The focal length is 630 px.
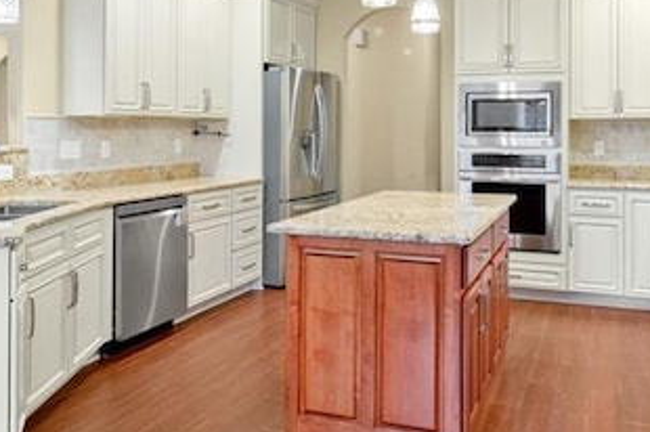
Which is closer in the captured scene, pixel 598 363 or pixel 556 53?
pixel 598 363

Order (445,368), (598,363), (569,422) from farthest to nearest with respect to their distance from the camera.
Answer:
(598,363) → (569,422) → (445,368)

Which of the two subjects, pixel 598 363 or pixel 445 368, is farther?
pixel 598 363

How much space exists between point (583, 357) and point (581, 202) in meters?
1.34

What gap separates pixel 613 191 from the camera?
4.48m

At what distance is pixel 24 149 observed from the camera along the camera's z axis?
3.91m

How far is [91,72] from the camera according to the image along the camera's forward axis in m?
4.06

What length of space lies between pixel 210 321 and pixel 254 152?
1.45 m

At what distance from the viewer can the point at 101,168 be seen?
4483 millimetres

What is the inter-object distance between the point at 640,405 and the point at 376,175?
4277 millimetres

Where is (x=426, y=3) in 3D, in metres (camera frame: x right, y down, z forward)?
(0.55, -1.14, 3.24)

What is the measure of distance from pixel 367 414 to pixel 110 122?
2928mm

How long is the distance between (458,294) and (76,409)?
1.93 metres

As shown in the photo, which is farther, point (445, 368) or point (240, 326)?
point (240, 326)

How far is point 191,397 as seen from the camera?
10.9 ft

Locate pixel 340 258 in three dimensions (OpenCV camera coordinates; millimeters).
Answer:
(71, 162, 2589)

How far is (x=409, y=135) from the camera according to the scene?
6.81 metres

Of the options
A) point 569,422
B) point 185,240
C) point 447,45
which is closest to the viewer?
point 569,422

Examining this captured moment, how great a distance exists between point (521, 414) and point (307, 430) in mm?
1019

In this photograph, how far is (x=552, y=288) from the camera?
187 inches

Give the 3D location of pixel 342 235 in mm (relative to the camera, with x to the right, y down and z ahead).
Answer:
(77, 69, 2506)

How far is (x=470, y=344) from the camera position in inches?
105

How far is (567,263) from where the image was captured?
4.68m
